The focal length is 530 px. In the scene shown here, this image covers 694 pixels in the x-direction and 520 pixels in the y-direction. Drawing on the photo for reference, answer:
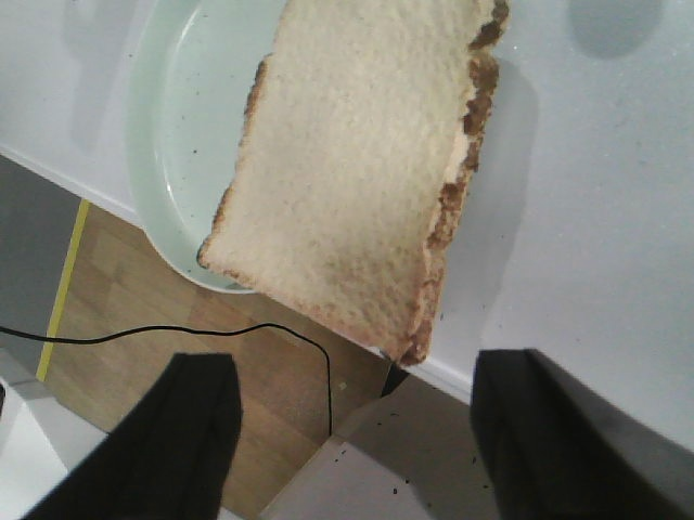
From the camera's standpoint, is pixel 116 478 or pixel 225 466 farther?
pixel 225 466

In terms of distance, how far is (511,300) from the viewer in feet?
0.652

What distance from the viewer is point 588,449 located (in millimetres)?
86

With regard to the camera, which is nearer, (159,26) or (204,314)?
(159,26)

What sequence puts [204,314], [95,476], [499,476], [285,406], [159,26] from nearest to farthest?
[95,476] → [499,476] → [159,26] → [285,406] → [204,314]

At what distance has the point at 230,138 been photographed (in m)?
0.278

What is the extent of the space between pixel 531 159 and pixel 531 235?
1.11 inches

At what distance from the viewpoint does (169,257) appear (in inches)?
11.13

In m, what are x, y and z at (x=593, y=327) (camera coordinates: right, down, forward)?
(0.085, 0.027, 0.183)

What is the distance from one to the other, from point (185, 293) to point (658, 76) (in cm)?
140.5

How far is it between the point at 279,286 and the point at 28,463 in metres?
0.293

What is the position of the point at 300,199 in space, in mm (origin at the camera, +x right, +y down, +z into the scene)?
(-16, -18, 204)

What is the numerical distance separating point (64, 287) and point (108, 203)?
1.601m

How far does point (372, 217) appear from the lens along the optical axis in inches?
7.29

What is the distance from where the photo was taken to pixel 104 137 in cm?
35.6

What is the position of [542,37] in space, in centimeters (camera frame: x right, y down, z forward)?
(7.4, -7.8, 20.0)

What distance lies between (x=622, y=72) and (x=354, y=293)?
119mm

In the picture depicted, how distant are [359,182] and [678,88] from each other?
10.8 cm

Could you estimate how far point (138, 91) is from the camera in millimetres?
294

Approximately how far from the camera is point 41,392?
400mm

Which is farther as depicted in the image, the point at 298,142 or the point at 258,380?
the point at 258,380

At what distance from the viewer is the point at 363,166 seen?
7.44 inches

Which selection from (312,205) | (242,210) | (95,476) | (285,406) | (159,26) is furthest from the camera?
(285,406)
